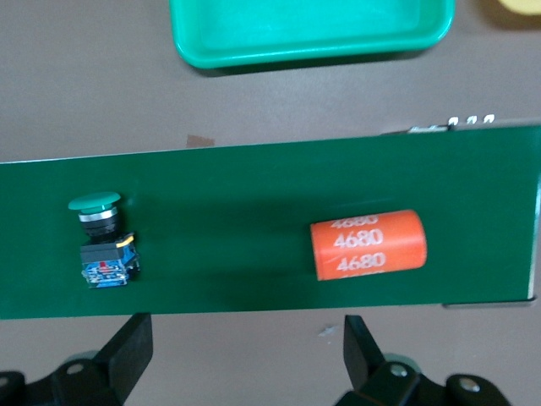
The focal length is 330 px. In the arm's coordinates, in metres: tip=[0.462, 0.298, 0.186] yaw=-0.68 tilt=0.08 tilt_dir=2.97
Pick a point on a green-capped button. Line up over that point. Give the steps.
Green-capped button: pixel (93, 203)
Going straight down, the gripper lands at: (268, 250)
Offset right in the image ≈ -0.144 m
Offset up in the image ≈ 0.046 m
Image right, in the arm's axes = (cos(yaw), sin(yaw)) = (cos(-0.68), sin(-0.68)) = (0.778, -0.629)
Image up, in the arm's axes = (-sin(yaw), cos(yaw)) = (0.629, 0.778)
Move = offset right × image right + offset up × image up = -0.144 × (0.778, -0.629) + 0.046 × (0.629, 0.778) = (-0.083, 0.126) m
Target = tip + move = (0.462, 0.298) + (-0.083, 0.126) = (0.379, 0.424) m
Distance to move = √((-0.083)² + 0.126²) = 0.151 m
Lined up already (within 0.02 m)? 0.151 ≥ 0.02, so no
